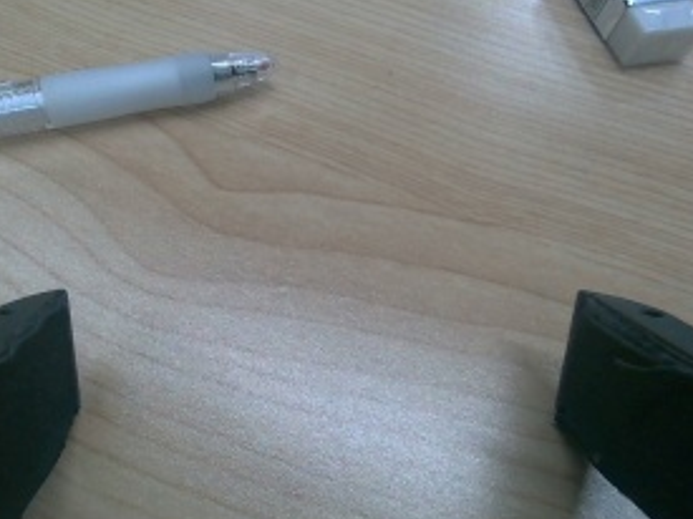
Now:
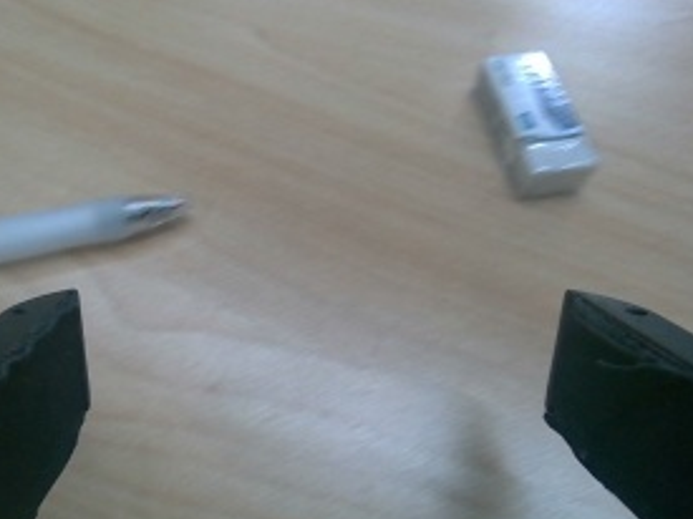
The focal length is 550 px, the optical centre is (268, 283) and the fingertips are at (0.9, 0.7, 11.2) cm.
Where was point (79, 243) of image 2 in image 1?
[159, 105]
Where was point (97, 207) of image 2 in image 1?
[182, 62]
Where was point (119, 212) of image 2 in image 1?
[206, 70]
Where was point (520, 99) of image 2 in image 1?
out of view
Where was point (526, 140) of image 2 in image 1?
[632, 2]
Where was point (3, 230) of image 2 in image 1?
[75, 86]
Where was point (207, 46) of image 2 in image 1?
out of view
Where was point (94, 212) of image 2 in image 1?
[179, 68]
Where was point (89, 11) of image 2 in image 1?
out of view
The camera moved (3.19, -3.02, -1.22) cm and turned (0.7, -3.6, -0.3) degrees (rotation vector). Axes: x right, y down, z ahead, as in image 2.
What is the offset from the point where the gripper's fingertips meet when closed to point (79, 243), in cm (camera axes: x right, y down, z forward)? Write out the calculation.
Same point in image 1: (159, 105)
Lens distortion: small
With the camera's turn undone = (159, 105) rotated by (-0.7, 3.6, 0.3) degrees = (196, 114)
Parallax in y = 114 - 243 = -129 px
Pixels from centre = 114 - 283 = -169 px
Depth = (focal length × move down - pixels from centre × move ahead) / parallax = (550 × (-3.02) - (-169) × (-1.22)) / (-129) = (-1661 - 206.18) / (-129) = -1867.18 / (-129) = 14.5 cm
Right of the camera = (x - centre x) × depth / focal length = (79 - 268) × 14.5 / 550 = -5.0 cm
Down from the camera = (y - centre y) × depth / focal length = (243 - 283) × 14.5 / 550 = -1.1 cm
From the fingertips = (right, down, depth) - fingertips = (-5.0, -1.1, 14.5) - (0.9, 0.7, 11.2) = (-5.9, -1.8, 3.3) cm
Between the fingers? no
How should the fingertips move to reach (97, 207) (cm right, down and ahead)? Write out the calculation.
Same point in image 1: (182, 62)
Lens distortion: small
With the camera's turn undone = (182, 62) rotated by (-0.7, 3.6, 0.3) degrees = (219, 71)
Parallax in y = 71 - 207 = -136 px
Pixels from centre = 71 - 283 = -212 px
Depth = (focal length × move down - pixels from centre × move ahead) / parallax = (550 × (-3.02) - (-212) × (-1.22)) / (-136) = (-1661 - 258.64) / (-136) = -1919.64 / (-136) = 14.1 cm
Right of the camera = (x - centre x) × depth / focal length = (97 - 268) × 14.1 / 550 = -4.4 cm
Down from the camera = (y - centre y) × depth / focal length = (207 - 283) × 14.1 / 550 = -1.9 cm
From the fingertips = (right, down, depth) - fingertips = (-4.4, -1.9, 14.1) - (0.9, 0.7, 11.2) = (-5.3, -2.6, 2.9) cm
Between the fingers? no
